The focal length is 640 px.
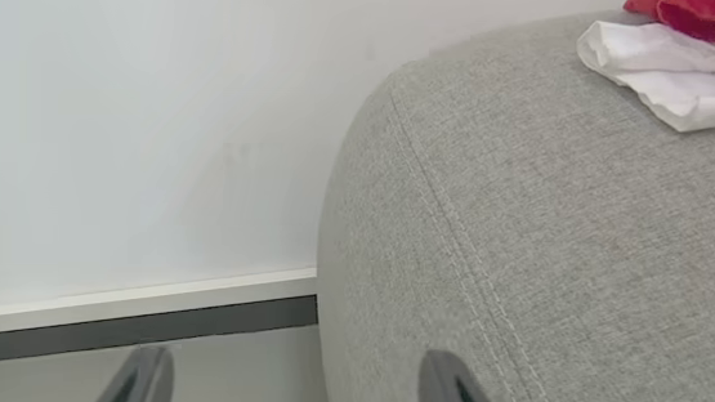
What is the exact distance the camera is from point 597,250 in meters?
0.205

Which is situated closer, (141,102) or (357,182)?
(357,182)

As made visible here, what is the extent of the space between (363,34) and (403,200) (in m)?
0.260

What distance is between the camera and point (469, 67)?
333mm

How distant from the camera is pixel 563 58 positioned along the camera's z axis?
31.2 centimetres

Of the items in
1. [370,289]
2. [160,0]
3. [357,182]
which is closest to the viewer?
[370,289]

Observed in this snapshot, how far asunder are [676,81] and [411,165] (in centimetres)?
10.7

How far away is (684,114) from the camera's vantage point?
23.8cm

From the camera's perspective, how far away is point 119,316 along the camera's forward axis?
1.926ft

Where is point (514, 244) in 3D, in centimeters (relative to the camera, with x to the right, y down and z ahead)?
(5.2, 1.5, 22.1)

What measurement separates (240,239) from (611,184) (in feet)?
1.334

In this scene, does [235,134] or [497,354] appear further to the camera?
[235,134]

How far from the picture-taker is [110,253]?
0.564 m

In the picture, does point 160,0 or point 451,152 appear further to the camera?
point 160,0

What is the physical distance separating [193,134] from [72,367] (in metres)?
0.277

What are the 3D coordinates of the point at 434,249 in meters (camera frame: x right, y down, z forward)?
(0.028, 0.019, 0.243)

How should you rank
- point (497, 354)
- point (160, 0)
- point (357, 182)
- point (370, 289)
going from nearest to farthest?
point (497, 354)
point (370, 289)
point (357, 182)
point (160, 0)

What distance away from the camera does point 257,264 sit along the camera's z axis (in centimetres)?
60.1

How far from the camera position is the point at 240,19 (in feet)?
1.588

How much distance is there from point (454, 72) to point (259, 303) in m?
0.357

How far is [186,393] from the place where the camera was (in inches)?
22.50

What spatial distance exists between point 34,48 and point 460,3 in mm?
315

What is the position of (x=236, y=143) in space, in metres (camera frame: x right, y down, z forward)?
(-0.103, -0.047, 0.533)
